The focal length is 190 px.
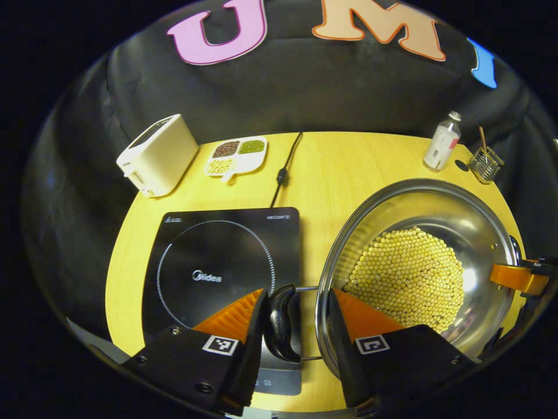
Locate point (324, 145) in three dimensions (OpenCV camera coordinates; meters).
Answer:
(0.111, -0.184, 0.434)

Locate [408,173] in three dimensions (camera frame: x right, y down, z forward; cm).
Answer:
(29.3, -9.8, 34.3)

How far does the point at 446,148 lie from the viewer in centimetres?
26.0

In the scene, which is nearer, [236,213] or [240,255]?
[240,255]

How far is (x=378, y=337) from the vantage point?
5.7cm

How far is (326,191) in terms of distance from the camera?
34.7 centimetres

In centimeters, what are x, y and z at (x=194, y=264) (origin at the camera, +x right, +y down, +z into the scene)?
(-12.6, 9.0, 24.3)

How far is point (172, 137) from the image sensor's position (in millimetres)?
376

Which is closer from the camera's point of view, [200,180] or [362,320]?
[362,320]

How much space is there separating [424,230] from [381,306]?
0.12 m

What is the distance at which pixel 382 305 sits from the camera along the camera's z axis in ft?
0.48

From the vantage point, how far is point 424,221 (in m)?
0.18

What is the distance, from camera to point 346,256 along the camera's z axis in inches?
6.51

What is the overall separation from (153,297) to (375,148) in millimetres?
592

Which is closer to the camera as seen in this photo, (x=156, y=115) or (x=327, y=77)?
(x=327, y=77)

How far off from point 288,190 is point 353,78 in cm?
34.8

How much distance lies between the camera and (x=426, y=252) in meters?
0.16

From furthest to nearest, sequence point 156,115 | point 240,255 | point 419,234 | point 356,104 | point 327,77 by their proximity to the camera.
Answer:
point 156,115 > point 356,104 > point 327,77 > point 240,255 > point 419,234

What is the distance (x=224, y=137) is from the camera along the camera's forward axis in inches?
20.19

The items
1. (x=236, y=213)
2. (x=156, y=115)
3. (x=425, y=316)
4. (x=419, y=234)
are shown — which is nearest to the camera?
(x=425, y=316)

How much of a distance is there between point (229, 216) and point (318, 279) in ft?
0.57

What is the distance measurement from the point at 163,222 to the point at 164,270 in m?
0.11

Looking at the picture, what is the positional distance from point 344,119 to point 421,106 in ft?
0.79
